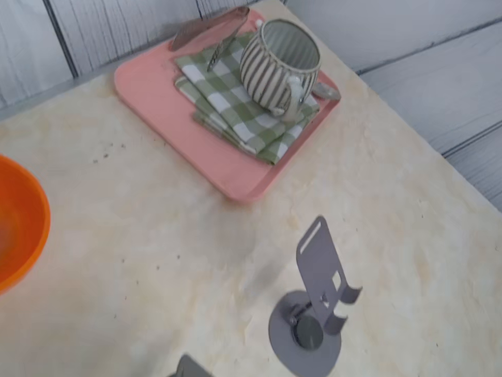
> How much is the width of the striped mug?
A: 0.249 m
B: 0.152 m
C: 0.092 m
D: 0.056 m
C
> Can you estimate how far the pink tray at pixel (238, 174) is from the striped mug at pixel (266, 64)?
A: 0.231 m
B: 0.124 m
B
> I want to know how far the pink tray is from the camera.
A: 0.608 m
B: 0.406 m
C: 0.272 m
D: 0.182 m
B
> Guess how far the striped mug is from the lens.
A: 0.405 m
B: 0.267 m
A
